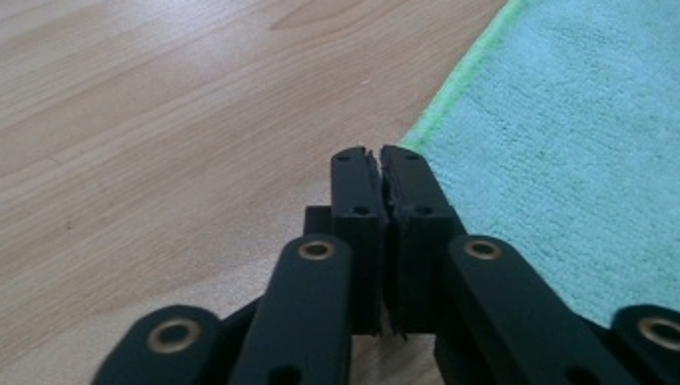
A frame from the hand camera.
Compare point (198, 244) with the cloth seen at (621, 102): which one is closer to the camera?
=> point (198, 244)
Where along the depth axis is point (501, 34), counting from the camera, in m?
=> 0.145 m
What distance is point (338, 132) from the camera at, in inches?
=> 4.9 in
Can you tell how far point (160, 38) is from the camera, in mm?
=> 143 mm
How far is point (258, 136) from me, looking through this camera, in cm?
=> 12.5 cm
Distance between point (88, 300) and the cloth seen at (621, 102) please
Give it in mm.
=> 159 mm
